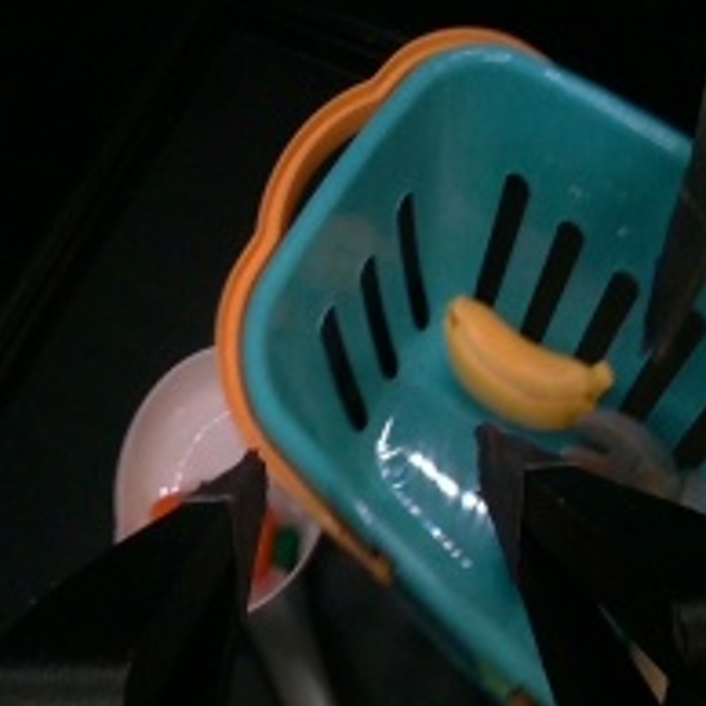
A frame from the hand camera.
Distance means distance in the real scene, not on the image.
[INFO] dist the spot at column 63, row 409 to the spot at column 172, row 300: 0.097 m
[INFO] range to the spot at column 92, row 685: 0.069 m
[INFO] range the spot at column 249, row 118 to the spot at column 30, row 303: 0.207 m
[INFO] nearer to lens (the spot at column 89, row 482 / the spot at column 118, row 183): the spot at column 89, row 482
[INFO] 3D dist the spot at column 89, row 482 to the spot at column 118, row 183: 0.201 m
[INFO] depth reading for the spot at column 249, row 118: 0.492 m
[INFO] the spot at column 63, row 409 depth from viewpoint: 0.410 m
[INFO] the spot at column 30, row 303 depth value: 0.444 m
